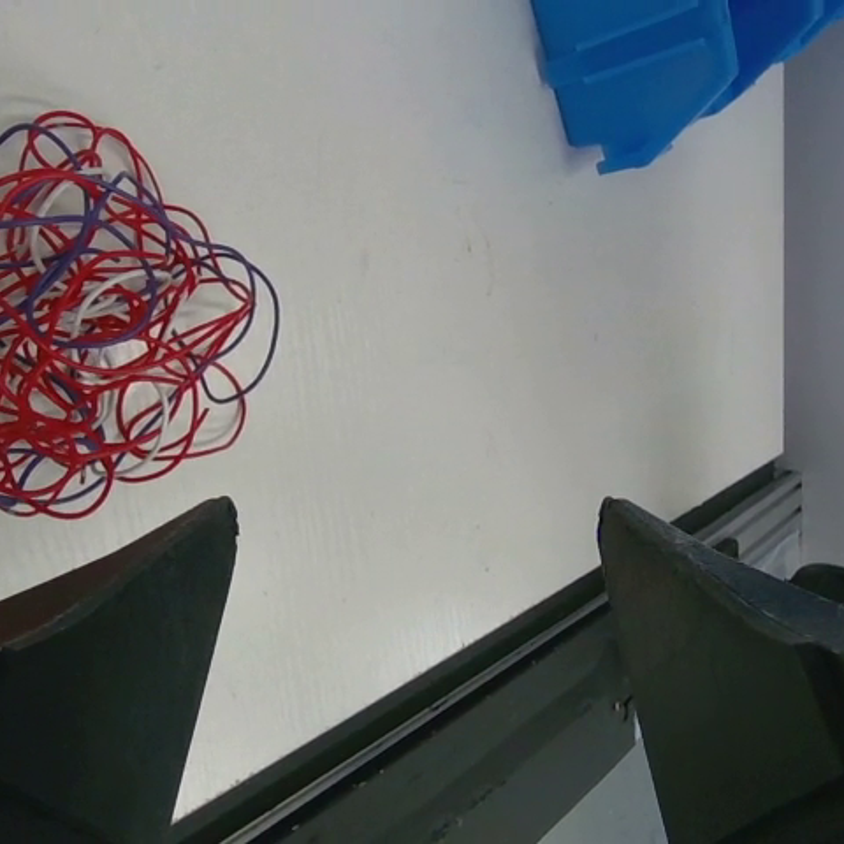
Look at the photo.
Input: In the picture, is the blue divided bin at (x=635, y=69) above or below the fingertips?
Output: Above
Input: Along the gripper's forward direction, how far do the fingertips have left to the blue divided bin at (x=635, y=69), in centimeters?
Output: 32.3 cm
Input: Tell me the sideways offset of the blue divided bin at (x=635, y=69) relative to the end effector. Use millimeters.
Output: Right by 121 mm
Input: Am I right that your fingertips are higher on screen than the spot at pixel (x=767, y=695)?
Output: Yes
